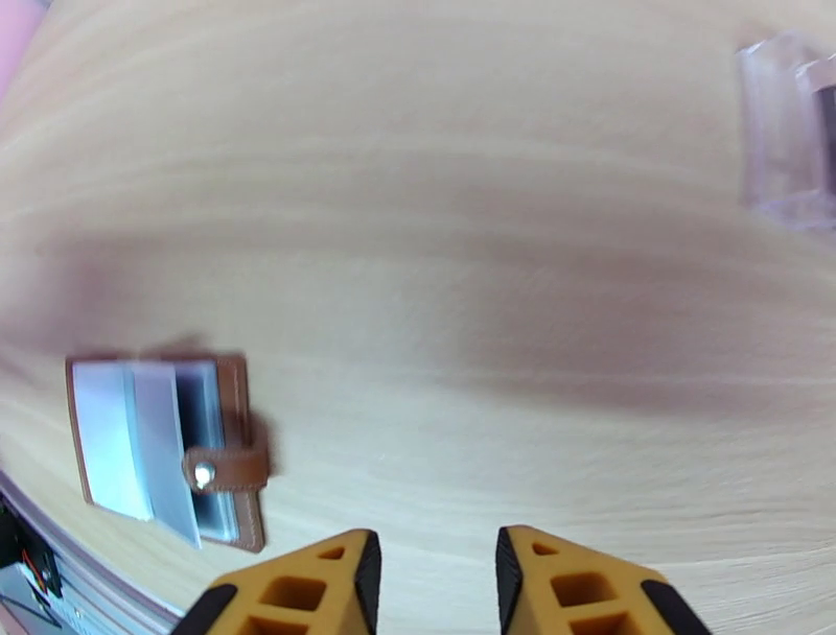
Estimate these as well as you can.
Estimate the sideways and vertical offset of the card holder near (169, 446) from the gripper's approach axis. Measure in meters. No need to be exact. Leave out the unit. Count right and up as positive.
(-0.14, -0.05)
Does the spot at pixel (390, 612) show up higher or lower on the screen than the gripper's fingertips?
lower
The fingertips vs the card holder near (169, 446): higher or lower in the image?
lower
